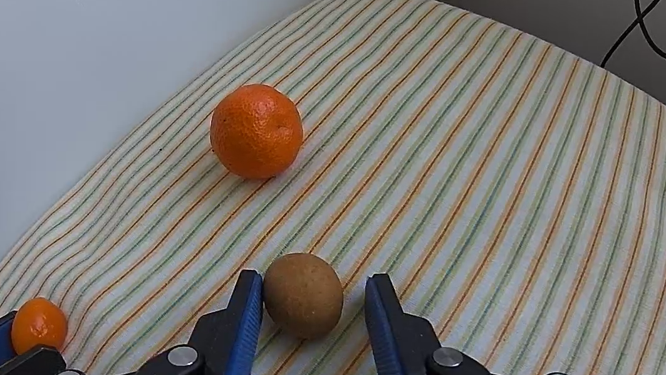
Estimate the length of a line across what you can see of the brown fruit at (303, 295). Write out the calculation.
Actual size ~ 2.6 cm
Endpoints: (303, 253), (303, 338)
Size in the image = 338 - 253 = 85 px
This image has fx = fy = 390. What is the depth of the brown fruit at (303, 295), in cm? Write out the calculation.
Distance = focal length * actual size / size in the image = 390 * 2.6 / 85 = 11.9 cm
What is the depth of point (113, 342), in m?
0.13
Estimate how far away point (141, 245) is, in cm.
15.2
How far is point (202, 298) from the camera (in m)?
0.13
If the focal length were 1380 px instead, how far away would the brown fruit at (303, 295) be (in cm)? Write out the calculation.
Distance = focal length * actual size / size in the image = 1380 * 2.6 / 85 = 42.2 cm
